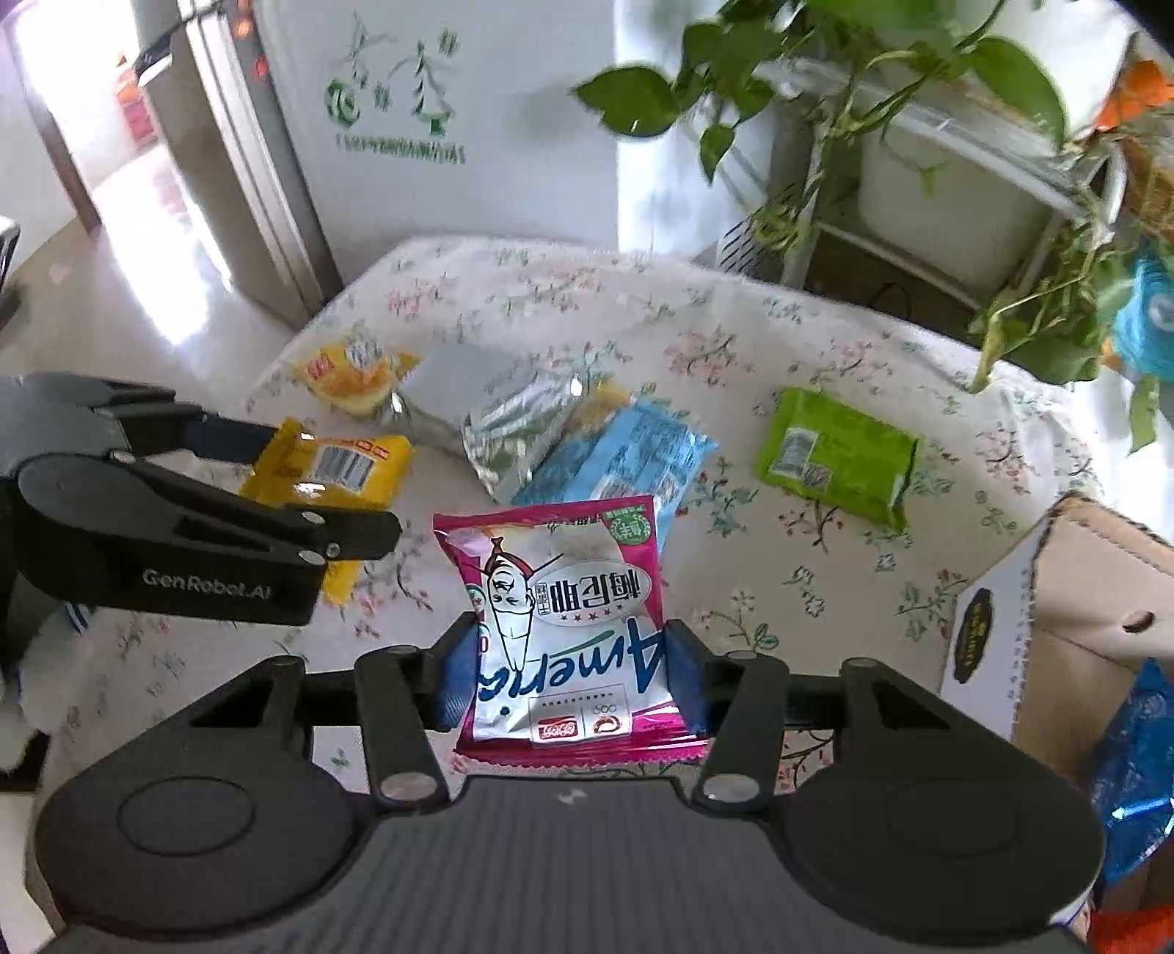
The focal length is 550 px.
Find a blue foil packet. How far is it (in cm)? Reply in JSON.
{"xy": [646, 452], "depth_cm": 23.6}
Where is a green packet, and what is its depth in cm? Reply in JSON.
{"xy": [825, 452], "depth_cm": 24.1}
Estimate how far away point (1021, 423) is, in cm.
26.8
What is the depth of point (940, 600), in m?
0.206
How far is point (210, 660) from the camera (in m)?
0.204
